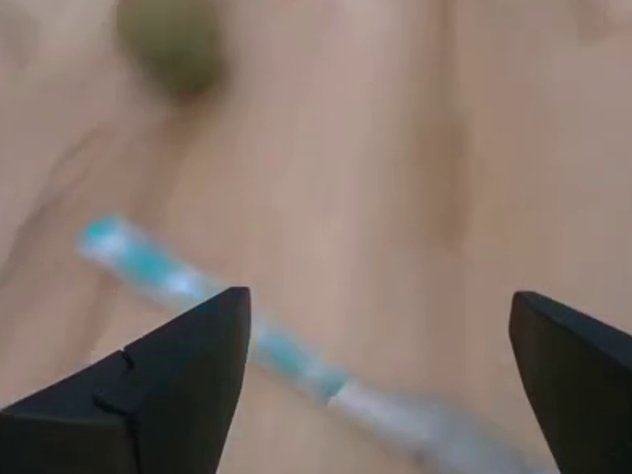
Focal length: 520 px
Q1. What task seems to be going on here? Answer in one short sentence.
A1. The gripper seems to be reaching to pick up a slim teal, white and grey object.

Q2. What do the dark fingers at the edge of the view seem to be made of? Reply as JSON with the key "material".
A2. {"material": "plastic or rubber"}

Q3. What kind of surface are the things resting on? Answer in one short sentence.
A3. They are on a light brown surface that looks like wood.

Q4. The slim silver-blue utensil at (300, 369) is less than 20 in from camera, true?
A4. yes

